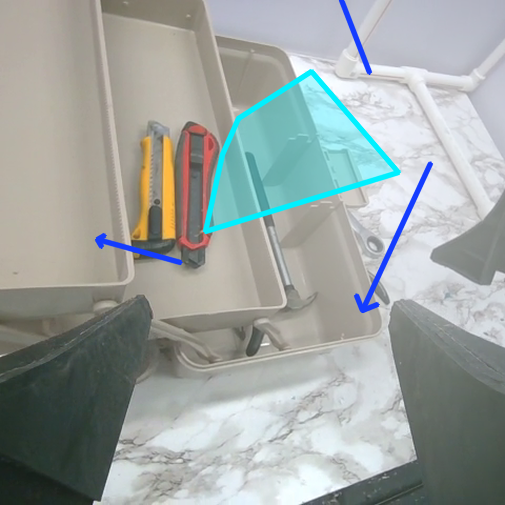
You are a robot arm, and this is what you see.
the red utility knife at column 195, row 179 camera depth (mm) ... 383
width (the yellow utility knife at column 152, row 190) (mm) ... 29
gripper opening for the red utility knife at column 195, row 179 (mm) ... 29
